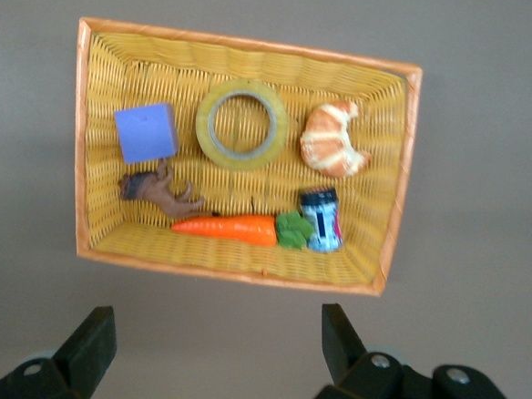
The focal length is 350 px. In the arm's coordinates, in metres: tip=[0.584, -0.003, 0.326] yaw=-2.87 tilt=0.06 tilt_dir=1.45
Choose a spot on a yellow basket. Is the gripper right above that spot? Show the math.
Yellow basket: pixel (132, 66)
Going straight down, the gripper lands at: (237, 184)
Error right in the picture ≈ -0.131 m
Error up in the picture ≈ 0.157 m
Picture right, in the arm's axes = (cos(yaw), sin(yaw)) = (cos(-2.87), sin(-2.87)) = (-0.963, -0.268)
Picture up, in the arm's axes = (-sin(yaw), cos(yaw)) = (0.268, -0.963)
Move = error right * picture right + error up * picture up = -0.131 * (-0.963, -0.268) + 0.157 * (0.268, -0.963) = (0.168, -0.116) m
Goal = tip + move = (0.584, -0.003) + (0.168, -0.116) = (0.752, -0.119) m
Distance to move = sqrt(0.168^2 + (-0.116)^2) = 0.204 m
Lined up (within 0.02 m)? 0.204 >= 0.02, so no
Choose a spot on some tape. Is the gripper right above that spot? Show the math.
Tape: pixel (223, 157)
Going straight down, the gripper lands at: (237, 184)
Error right in the picture ≈ -0.015 m
Error up in the picture ≈ 0.043 m
Picture right, in the arm's axes = (cos(yaw), sin(yaw)) = (cos(-2.87), sin(-2.87)) = (-0.963, -0.268)
Picture up, in the arm's axes = (-sin(yaw), cos(yaw)) = (0.268, -0.963)
Move = error right * picture right + error up * picture up = -0.015 * (-0.963, -0.268) + 0.043 * (0.268, -0.963) = (0.026, -0.037) m
Goal = tip + move = (0.584, -0.003) + (0.026, -0.037) = (0.610, -0.040) m
Distance to move = sqrt(0.026^2 + (-0.037)^2) = 0.045 m
Lined up (within 0.02 m)? 0.045 >= 0.02, so no
